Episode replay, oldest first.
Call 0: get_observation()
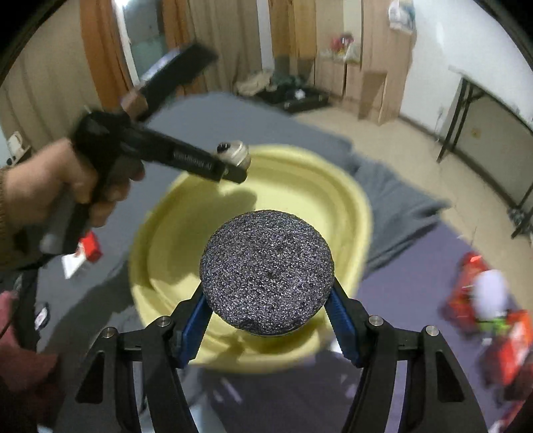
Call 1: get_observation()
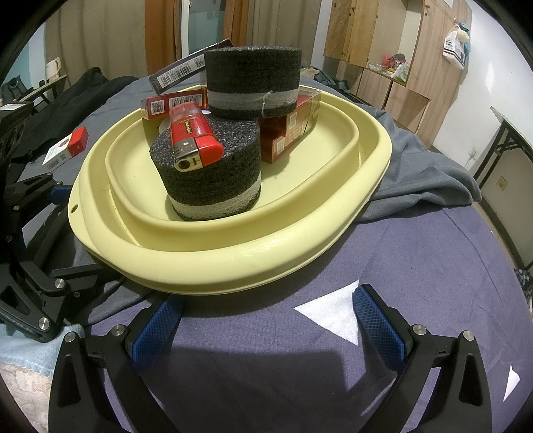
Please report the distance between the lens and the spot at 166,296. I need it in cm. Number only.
8.6
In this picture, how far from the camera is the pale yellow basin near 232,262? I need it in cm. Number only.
6.6
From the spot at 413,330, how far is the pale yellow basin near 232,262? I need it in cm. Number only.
7.7
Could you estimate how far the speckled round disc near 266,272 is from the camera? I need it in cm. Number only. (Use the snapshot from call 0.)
9.7
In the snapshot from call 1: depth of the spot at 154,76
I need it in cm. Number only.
14.0
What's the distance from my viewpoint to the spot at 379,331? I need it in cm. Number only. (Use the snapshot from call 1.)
7.4
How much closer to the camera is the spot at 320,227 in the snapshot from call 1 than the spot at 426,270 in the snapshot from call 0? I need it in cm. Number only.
12.8
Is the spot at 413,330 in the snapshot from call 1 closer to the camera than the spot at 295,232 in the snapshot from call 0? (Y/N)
Y
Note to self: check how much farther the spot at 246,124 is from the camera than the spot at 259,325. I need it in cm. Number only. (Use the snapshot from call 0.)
34.4
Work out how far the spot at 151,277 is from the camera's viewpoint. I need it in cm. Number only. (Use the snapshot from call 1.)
6.4
